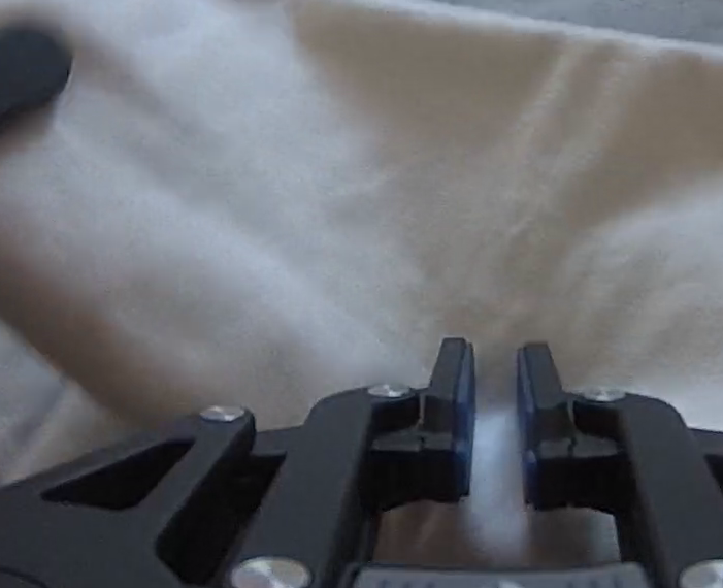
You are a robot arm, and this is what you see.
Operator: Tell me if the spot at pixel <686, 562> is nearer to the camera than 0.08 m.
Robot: Yep.
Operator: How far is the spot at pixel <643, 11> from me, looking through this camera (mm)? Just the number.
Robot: 256
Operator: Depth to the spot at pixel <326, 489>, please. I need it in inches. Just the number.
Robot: 3.0
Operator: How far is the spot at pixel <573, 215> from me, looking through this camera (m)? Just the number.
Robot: 0.164
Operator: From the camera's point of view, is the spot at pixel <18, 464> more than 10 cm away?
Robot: Yep.
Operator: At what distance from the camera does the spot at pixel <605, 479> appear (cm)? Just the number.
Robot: 9.1
